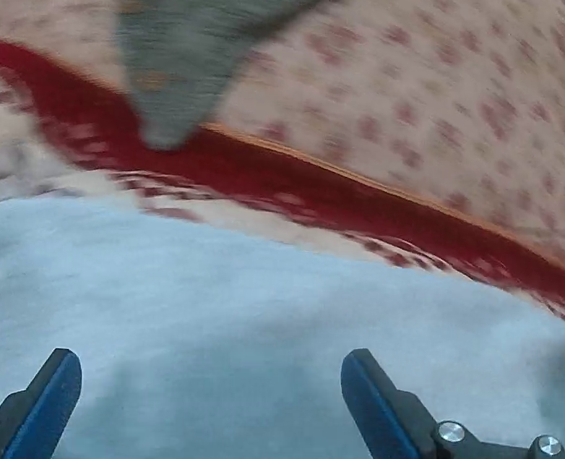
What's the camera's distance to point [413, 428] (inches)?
The depth is 3.0in.
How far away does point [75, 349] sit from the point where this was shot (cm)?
The camera is 15.5cm from point [75, 349].
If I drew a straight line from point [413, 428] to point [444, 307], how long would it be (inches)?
My estimate is 8.2in.
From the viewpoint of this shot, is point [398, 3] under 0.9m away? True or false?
True
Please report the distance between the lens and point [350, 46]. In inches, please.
Roughly 18.0in.
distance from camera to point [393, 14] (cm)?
I'd estimate 44.7cm.
